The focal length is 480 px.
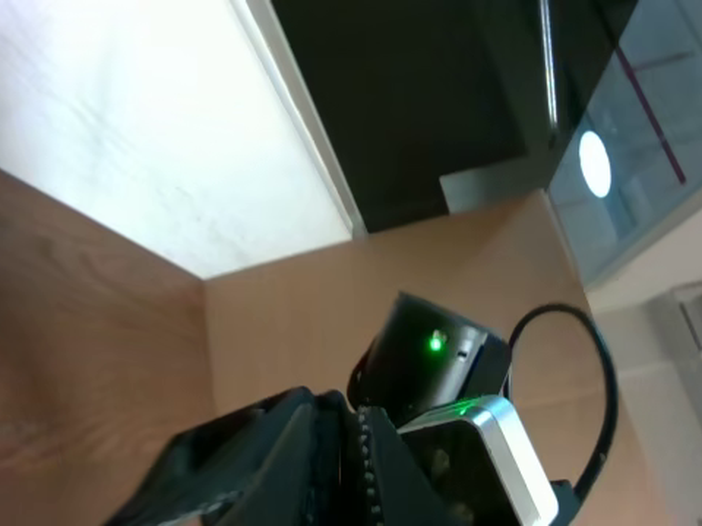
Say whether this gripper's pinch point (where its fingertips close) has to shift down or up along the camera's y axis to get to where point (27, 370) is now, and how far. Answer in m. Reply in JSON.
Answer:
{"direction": "down", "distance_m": 0.090}

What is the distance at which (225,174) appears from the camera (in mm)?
696

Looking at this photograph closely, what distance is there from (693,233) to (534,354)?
1.168m

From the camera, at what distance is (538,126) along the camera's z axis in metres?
0.902

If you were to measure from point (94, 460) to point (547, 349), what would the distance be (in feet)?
2.561

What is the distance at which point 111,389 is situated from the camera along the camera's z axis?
2.210 feet

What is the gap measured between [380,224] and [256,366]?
1.327 ft

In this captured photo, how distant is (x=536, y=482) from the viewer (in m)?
0.145

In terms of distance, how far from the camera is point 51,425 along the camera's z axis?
551 millimetres

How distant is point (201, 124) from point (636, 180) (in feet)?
5.302

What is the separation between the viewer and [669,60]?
49.51 inches

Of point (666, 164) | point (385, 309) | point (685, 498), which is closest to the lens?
point (385, 309)

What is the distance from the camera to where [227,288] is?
3.481ft

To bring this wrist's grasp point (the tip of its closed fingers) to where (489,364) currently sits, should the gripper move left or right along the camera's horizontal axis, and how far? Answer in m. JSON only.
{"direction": "right", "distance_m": 0.074}

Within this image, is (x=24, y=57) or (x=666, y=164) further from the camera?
(x=666, y=164)

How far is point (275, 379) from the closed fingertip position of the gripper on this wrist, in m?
0.931

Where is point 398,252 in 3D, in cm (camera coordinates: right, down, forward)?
(10.0, -2.3, 101.3)

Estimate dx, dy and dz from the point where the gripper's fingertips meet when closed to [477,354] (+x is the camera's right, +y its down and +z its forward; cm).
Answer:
(6.7, 1.2, 14.6)

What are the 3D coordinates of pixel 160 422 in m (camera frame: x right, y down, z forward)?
(-0.315, 0.264, 0.775)

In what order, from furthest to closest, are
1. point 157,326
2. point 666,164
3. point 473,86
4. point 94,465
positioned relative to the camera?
point 666,164 > point 157,326 > point 473,86 > point 94,465

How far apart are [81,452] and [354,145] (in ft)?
1.975

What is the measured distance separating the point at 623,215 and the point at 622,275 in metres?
0.426

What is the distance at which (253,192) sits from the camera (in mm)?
760

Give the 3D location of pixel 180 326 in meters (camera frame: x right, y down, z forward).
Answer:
(-0.335, 0.125, 0.927)

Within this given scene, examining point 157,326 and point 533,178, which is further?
point 533,178

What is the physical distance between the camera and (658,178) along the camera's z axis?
153.7 cm
